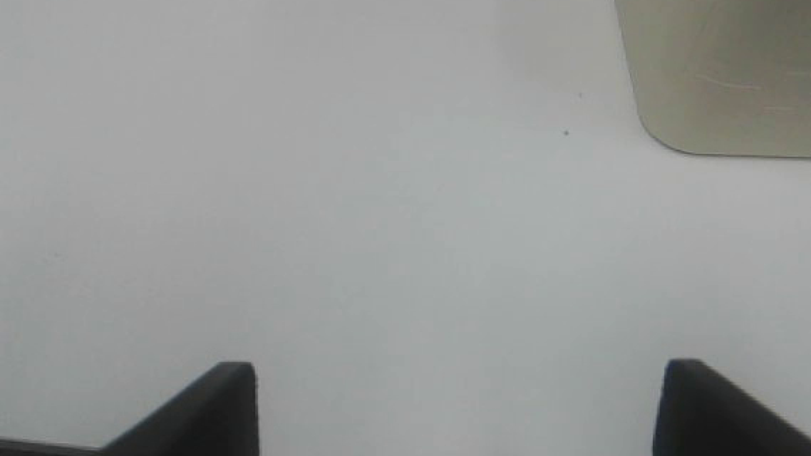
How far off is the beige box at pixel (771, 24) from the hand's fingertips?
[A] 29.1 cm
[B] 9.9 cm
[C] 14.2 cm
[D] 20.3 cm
[A]
